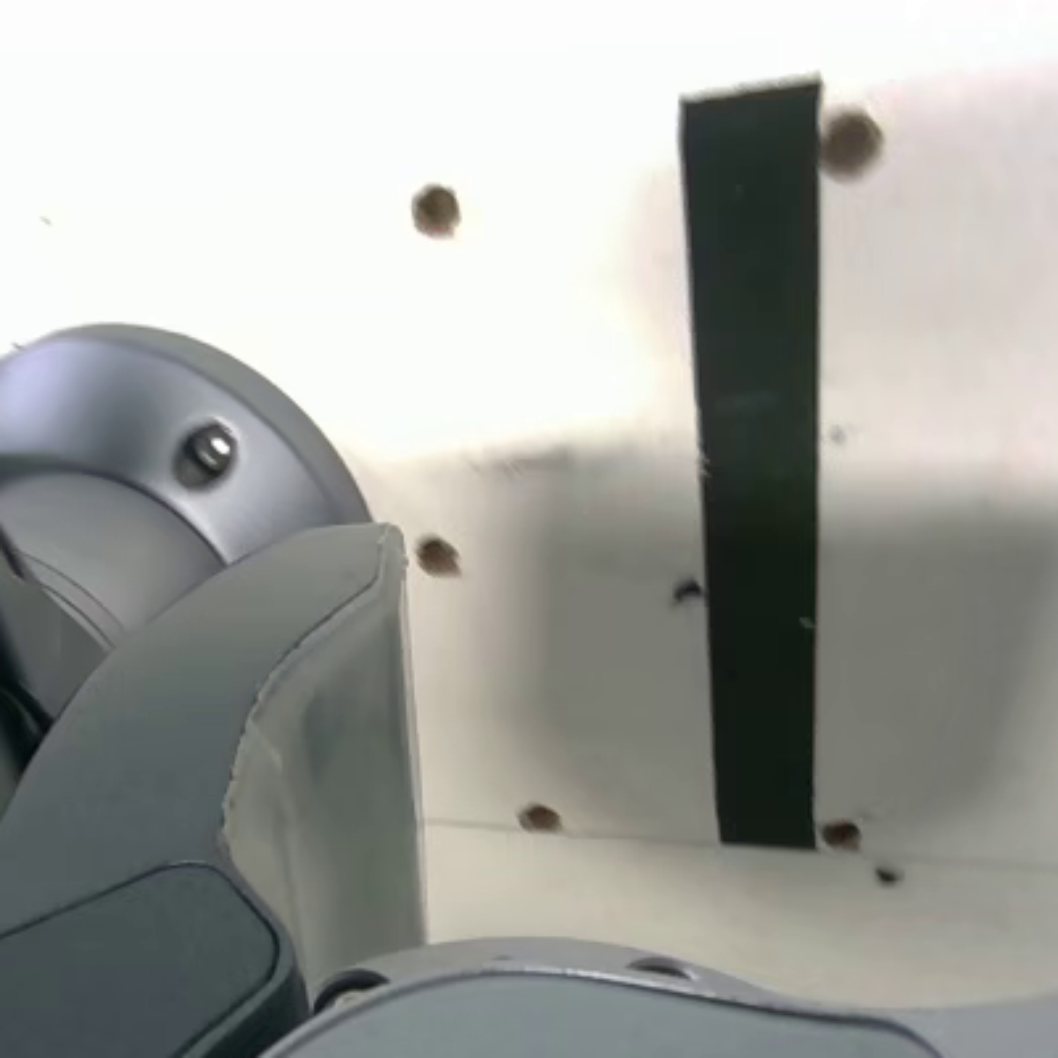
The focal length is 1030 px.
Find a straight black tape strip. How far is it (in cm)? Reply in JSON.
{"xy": [747, 146], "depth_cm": 15.6}
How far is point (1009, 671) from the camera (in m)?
0.187
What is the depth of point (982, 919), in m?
0.218
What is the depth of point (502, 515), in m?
0.202
